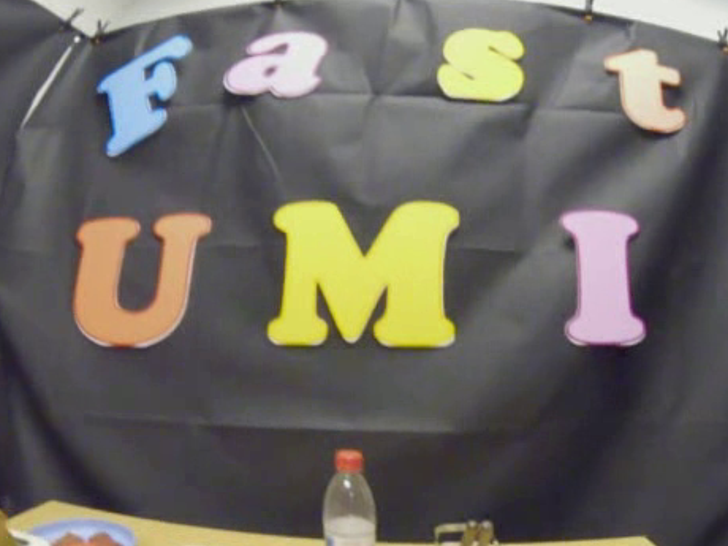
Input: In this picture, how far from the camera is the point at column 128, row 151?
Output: Approximately 42.6 inches
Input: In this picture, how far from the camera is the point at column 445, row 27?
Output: Approximately 43.3 inches
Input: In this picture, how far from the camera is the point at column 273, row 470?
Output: Approximately 34.7 inches
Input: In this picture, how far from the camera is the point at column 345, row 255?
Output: Approximately 38.4 inches
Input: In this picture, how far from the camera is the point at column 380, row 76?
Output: Approximately 42.2 inches
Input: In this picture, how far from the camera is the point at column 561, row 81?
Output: Approximately 41.0 inches
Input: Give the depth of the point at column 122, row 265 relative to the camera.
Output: Approximately 39.7 inches
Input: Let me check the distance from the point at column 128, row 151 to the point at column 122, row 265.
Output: Approximately 12.6 inches
